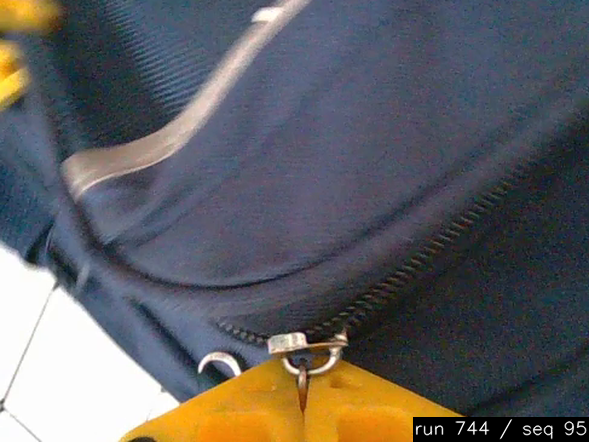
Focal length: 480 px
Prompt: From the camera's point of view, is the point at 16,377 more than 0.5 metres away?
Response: No

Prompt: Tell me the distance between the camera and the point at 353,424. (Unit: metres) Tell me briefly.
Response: Maybe 0.072 metres.

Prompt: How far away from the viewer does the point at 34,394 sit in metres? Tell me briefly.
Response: 0.298 metres from the camera.

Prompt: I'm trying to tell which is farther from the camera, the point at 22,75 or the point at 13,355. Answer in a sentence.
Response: That would be the point at 13,355.

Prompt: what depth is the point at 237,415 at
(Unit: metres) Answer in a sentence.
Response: The point at 237,415 sits about 0.071 metres away.

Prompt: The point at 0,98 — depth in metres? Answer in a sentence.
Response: That's 0.134 metres.

